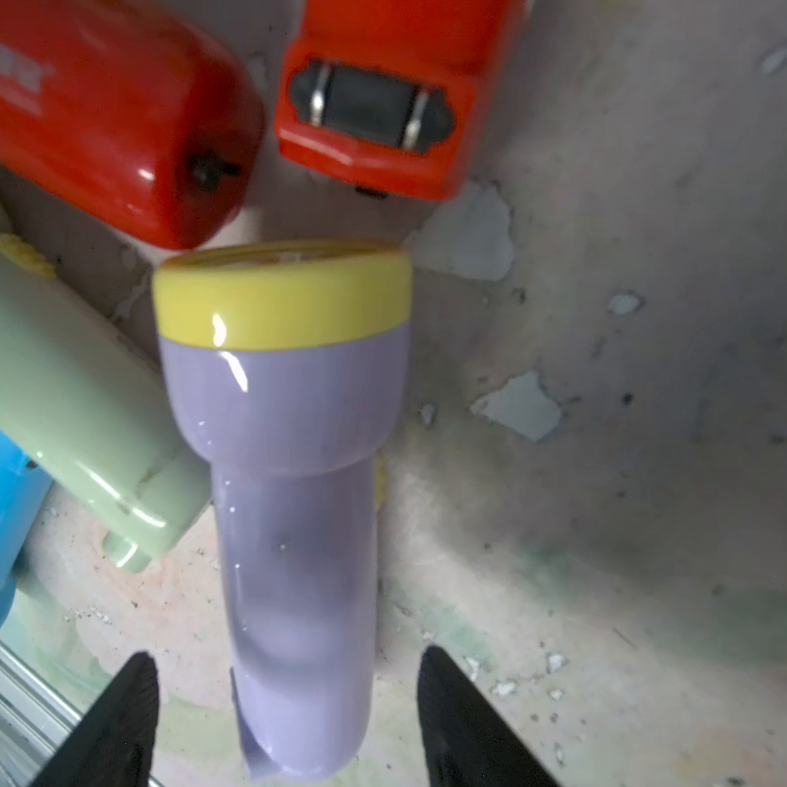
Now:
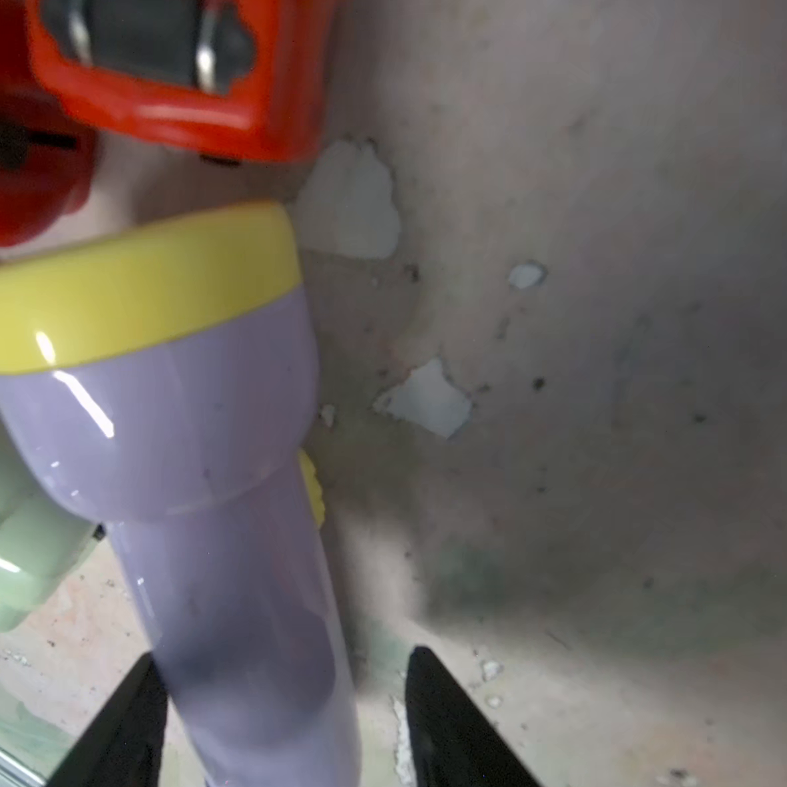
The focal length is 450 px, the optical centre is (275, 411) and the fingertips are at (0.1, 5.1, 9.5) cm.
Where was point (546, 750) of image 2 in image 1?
[602, 746]
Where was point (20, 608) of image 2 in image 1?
[149, 554]
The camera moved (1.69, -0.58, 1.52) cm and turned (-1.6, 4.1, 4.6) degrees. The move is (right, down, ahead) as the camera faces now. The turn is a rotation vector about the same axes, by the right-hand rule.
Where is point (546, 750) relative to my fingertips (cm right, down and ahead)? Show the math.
In image 1: (602, 746)
Lens distortion: small
With the camera's turn undone = (602, 746) rotated by (1.6, -4.1, -4.6) degrees = (573, 687)
Disparity in y = 687 - 750 = -63 px
Pixels from centre = 687 - 411 = 276 px
Depth = (focal length * move down - pixels from centre * move ahead) / disparity = (450 * (-0.58) - 276 * 1.52) / (-63) = (-261 - 419.52) / (-63) = -680.52 / (-63) = 10.8 cm
Right of the camera ~ 6.5 cm
Down from the camera ~ 7.6 cm
From the fingertips = (right, down, depth) - fingertips = (6.5, 7.6, 10.8) - (0.1, 5.1, 9.5) = (6.4, 2.5, 1.3) cm
Would closing now pinch that exact spot? no
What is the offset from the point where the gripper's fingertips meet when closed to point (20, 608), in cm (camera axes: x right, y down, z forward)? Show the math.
In image 1: (149, 554)
Lens distortion: small
With the camera's turn undone = (149, 554) rotated by (1.6, -4.1, -4.6) degrees = (126, 554)
Disparity in x = 126 - 20 = 106 px
Pixels from centre = 126 - 275 = -149 px
Depth = (focal length * move right - pixels from centre * move ahead) / disparity = (450 * 1.69 - (-149) * 1.52) / 106 = (760.5 - (-226.48)) / 106 = 986.98 / 106 = 9.3 cm
Right of the camera ~ -5.3 cm
Down from the camera ~ 3.8 cm
From the fingertips = (right, down, depth) - fingertips = (-5.3, 3.8, 9.3) - (0.1, 5.1, 9.5) = (-5.4, -1.3, -0.2) cm
Would closing now pinch that exact spot? no
